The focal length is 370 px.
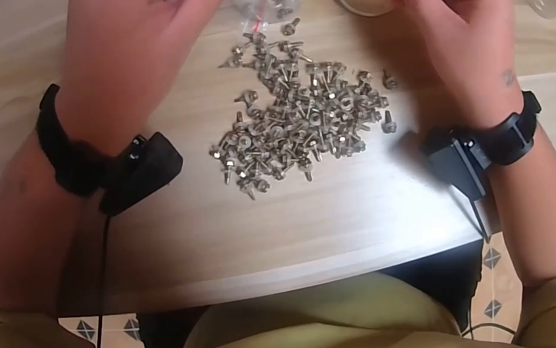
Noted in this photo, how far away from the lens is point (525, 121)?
0.757 ft

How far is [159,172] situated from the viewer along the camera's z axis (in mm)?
246

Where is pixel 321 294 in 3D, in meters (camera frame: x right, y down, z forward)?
(0.043, 0.124, 0.361)

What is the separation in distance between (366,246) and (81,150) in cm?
24.9

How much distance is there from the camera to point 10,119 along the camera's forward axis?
0.31 meters

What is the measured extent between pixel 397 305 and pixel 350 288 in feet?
0.18

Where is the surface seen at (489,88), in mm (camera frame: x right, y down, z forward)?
(148, -60, 221)

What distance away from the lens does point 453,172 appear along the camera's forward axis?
27.6cm

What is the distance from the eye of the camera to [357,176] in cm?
31.5

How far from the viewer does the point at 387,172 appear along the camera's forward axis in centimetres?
31.6

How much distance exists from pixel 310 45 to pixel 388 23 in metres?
0.08

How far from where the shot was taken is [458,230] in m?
0.32

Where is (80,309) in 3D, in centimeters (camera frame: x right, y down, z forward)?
(-19.7, 13.2, 30.2)

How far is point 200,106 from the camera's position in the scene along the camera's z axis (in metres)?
0.31

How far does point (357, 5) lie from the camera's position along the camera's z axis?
306mm
